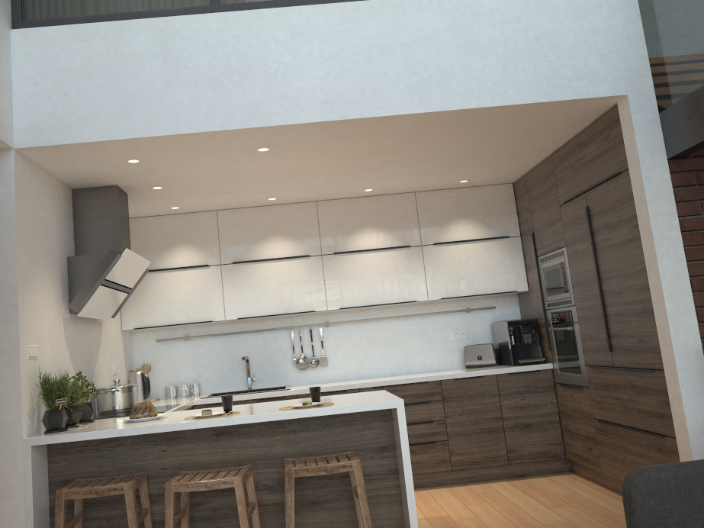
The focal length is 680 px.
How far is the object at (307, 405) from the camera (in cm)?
365.8
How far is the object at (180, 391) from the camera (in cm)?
580.5
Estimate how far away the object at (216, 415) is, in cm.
371.0
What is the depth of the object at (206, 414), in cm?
367.4
